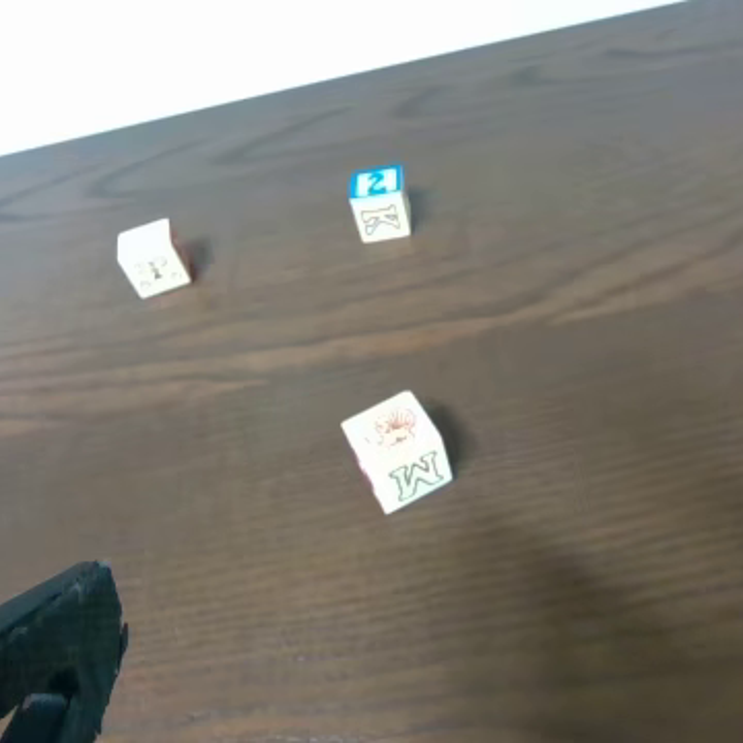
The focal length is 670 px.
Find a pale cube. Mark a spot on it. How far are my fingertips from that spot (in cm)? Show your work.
Where the fingertips would meet: at (434, 614), depth ≈ 9.5 cm
Pale cube: at (397, 444), depth ≈ 25.2 cm
Ahead = object depth - fingertip depth = 25.2 - 9.5 = 15.7 cm
Right of the fingertips ≈ -1.4 cm
Down from the fingertips ≈ -0.6 cm
Total distance = √(ahead² + right² + down²) = √(15.7² + (-1.4)² + (-0.6)²) = 15.8 cm
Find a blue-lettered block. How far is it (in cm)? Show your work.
Pixel: (380, 199)
Opposite edges: (373, 169), (385, 238)
Span in the image = √((385 - 373)² + (238 - 169)²) = 70 px
Physical span ≈ 3.9 cm
Depth = focal length · physical span / span in the image = 670 · 3.9 / 70 = 37.3 cm
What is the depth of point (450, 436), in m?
0.28
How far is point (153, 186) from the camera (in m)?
0.48
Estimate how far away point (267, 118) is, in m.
0.53
